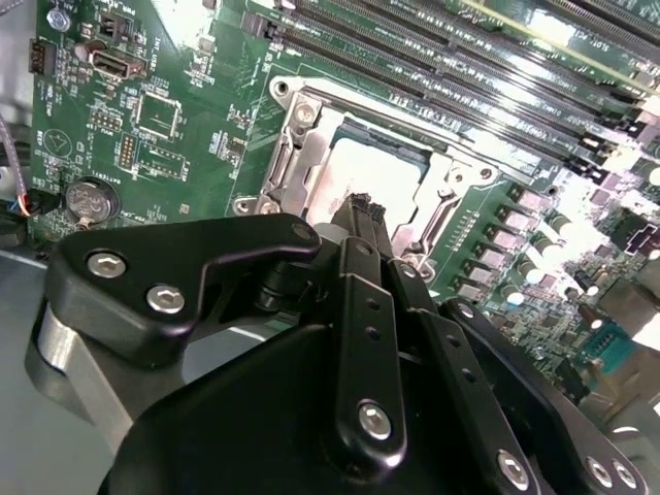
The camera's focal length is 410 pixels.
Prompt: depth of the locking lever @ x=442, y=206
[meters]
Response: 0.181 meters.

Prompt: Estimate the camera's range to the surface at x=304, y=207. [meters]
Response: 0.180 meters.

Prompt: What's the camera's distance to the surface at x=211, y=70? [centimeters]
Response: 16.2 centimeters.

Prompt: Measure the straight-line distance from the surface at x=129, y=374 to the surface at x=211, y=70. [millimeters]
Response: 131 millimeters.

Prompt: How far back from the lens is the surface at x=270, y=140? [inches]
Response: 6.9 inches.

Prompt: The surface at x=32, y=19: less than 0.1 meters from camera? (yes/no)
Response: No.

